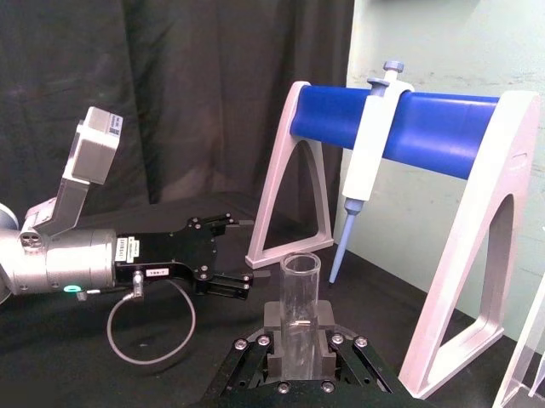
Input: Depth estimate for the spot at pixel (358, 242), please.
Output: 96.9 centimeters
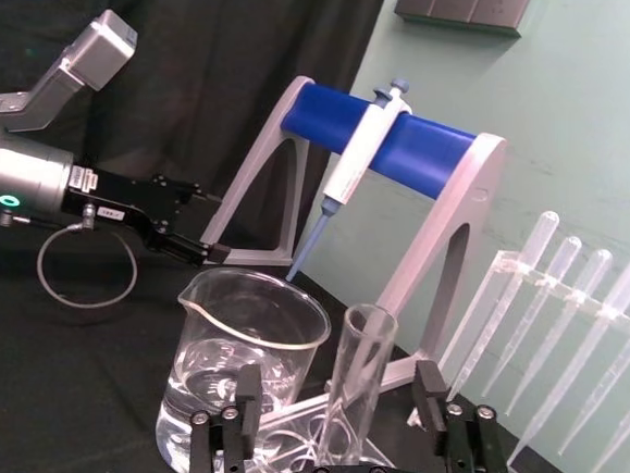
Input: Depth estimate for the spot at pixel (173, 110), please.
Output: 81.9 centimeters
